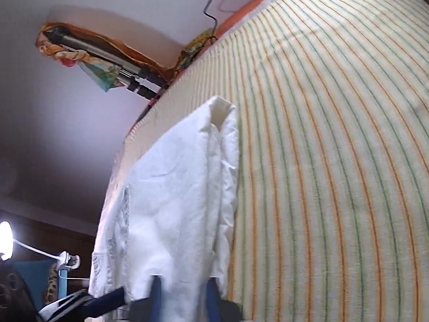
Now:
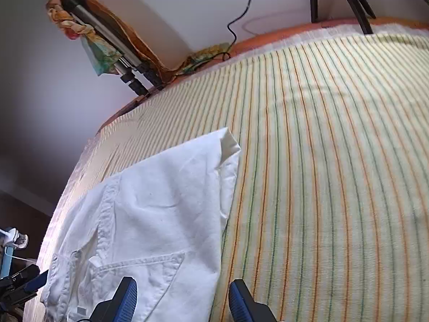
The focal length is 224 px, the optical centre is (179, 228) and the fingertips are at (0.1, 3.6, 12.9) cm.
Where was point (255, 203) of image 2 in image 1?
[262, 147]
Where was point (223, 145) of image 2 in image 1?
[215, 109]
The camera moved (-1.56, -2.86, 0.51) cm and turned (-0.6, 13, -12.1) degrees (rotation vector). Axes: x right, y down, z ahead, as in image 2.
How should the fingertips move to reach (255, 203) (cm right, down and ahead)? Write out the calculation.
Same point in image 1: (262, 147)
Lens distortion: too large to triangulate
Depth ≈ 14.0 cm
Right of the camera ≈ 4.9 cm
Down from the camera ≈ -1.6 cm
From the fingertips = (right, down, depth) − fingertips = (4.9, -1.6, 14.0) − (0.1, 3.6, 12.9) = (4.8, -5.2, 1.1) cm
Between the fingers? no
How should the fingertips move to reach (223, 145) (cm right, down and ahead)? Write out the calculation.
Same point in image 1: (215, 109)
Lens distortion: too large to triangulate
Depth ≈ 16.1 cm
Right of the camera ≈ 3.3 cm
Down from the camera ≈ -6.3 cm
From the fingertips = (right, down, depth) − fingertips = (3.3, -6.3, 16.1) − (0.1, 3.6, 12.9) = (3.2, -9.9, 3.2) cm
Between the fingers? no
